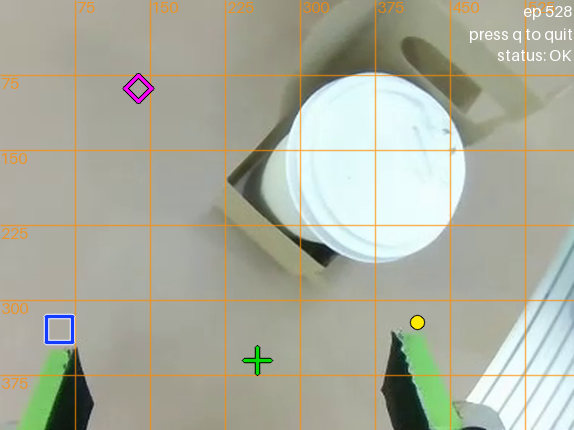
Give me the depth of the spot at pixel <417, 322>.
around 42.3 cm

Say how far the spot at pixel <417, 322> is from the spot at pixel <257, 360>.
around 13.5 cm

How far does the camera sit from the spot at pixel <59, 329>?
around 36.5 cm

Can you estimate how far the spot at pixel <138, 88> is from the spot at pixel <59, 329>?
around 19.9 cm

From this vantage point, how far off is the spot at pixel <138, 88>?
around 40.5 cm

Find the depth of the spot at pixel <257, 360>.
around 39.2 cm

